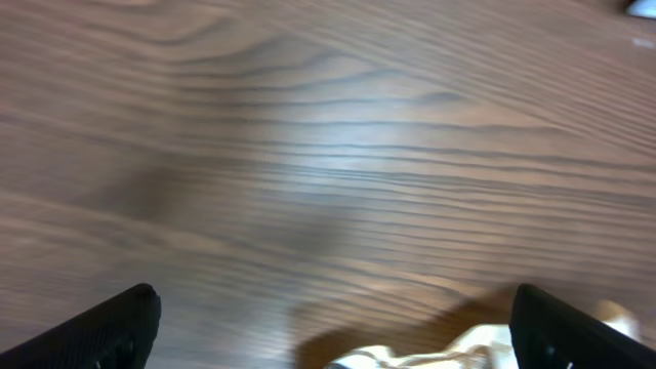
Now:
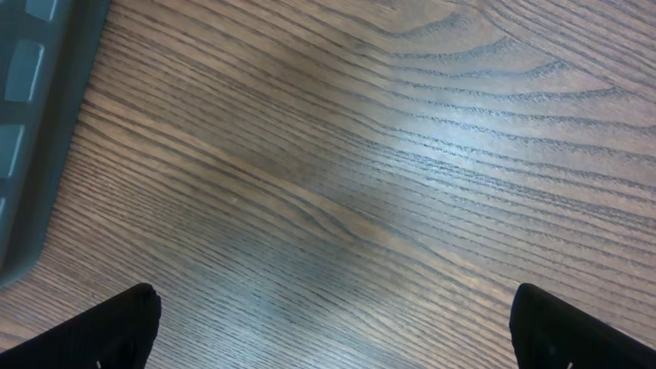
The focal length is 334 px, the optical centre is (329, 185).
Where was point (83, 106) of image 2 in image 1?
out of view
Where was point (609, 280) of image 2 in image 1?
[419, 236]
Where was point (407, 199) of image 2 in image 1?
[219, 203]
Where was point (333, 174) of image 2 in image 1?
[136, 193]
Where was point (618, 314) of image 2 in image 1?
[433, 263]
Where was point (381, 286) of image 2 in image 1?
[215, 294]
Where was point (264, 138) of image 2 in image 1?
[48, 170]
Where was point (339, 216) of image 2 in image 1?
[153, 234]
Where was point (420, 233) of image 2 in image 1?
[240, 233]
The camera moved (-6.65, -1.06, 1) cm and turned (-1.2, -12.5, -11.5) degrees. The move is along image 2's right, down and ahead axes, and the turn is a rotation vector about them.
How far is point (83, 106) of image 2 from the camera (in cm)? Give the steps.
Same point in image 1: out of view, so can't triangulate
Depth by eye ≈ 19.4 cm
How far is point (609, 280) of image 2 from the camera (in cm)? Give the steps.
Same point in image 1: (419, 236)
Lens distortion: small
Corrected for the turn = (419, 236) rotated by (1.2, 12.5, 11.5) degrees = (490, 259)
Shift in x = 490 - 609 = -119 px
Pixels from centre = 490 - 329 = 161 px
Depth = (focal length * move right - pixels from centre * move ahead) / shift = (334 * (-6.65) - 161 * 1) / (-119) = (-2221.1 - 161) / (-119) = -2382.1 / (-119) = 20.0 cm
